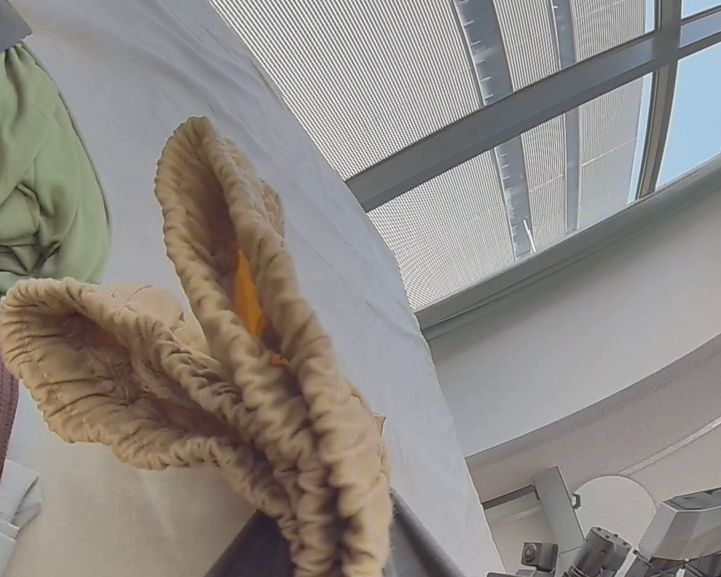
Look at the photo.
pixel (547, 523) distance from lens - 2.14 meters
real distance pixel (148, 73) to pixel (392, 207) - 1.38 meters
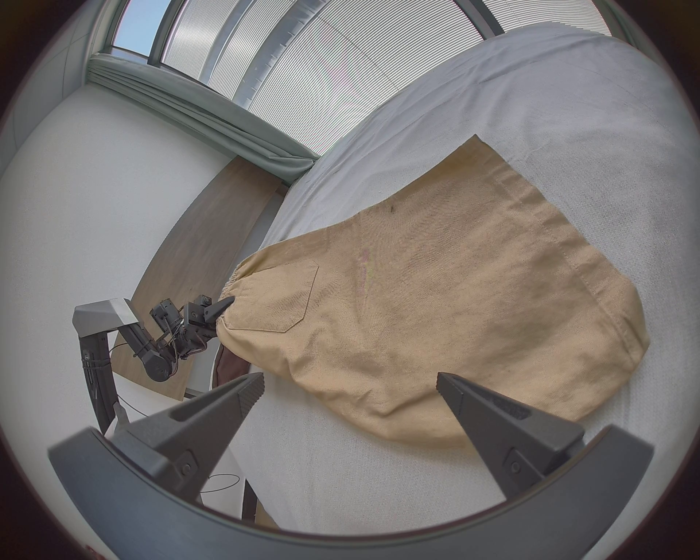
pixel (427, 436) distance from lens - 0.10 meters
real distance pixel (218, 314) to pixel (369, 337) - 0.28 meters
